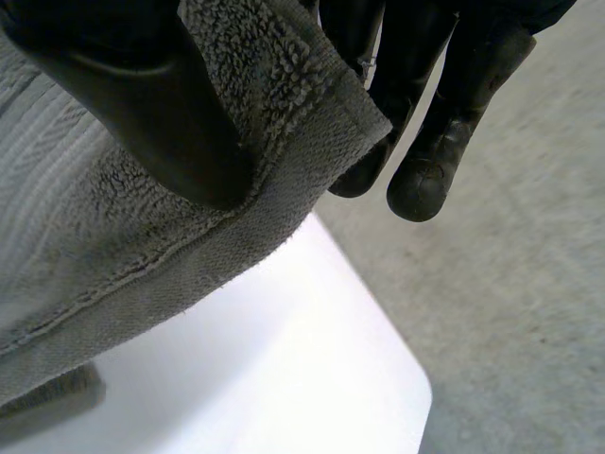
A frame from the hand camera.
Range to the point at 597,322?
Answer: It's about 56.4 centimetres away.
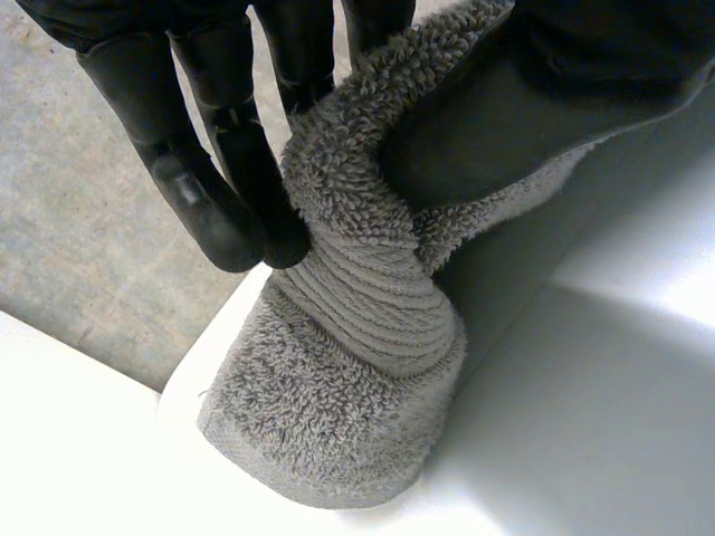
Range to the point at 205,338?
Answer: It's about 64.9 centimetres away.
